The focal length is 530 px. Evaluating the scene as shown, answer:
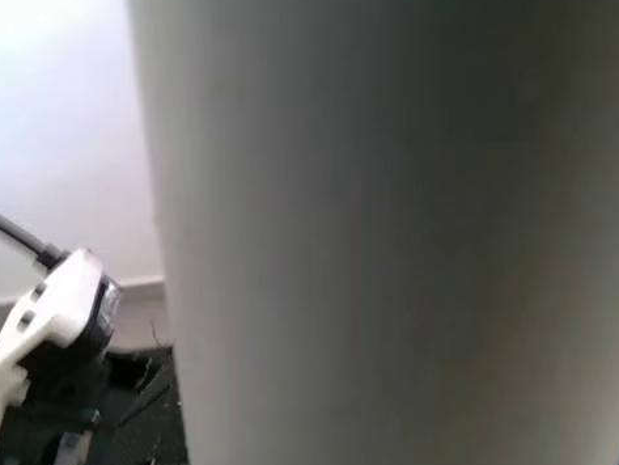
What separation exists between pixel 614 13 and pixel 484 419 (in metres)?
0.035

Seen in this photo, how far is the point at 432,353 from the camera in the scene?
4.6cm

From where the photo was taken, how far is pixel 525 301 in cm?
4.4

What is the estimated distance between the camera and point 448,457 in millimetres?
51

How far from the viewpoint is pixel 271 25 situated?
1.52 inches

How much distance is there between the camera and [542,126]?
3.9 cm

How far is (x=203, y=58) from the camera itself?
42 millimetres

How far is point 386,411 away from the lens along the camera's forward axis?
49 millimetres

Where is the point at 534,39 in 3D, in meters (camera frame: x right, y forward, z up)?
(0.015, 0.037, 0.013)

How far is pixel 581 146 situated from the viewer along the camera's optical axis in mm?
40

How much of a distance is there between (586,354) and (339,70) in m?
0.033

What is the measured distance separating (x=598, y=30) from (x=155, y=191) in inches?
1.56

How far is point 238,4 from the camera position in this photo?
39mm

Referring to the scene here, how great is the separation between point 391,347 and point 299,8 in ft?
0.093

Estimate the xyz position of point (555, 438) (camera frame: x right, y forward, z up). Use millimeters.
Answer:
(24, 52, -20)

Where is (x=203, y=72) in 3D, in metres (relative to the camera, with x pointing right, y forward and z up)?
(-0.008, 0.042, 0.013)

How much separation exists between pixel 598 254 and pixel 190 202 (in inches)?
1.37

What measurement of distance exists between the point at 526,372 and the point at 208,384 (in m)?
0.031
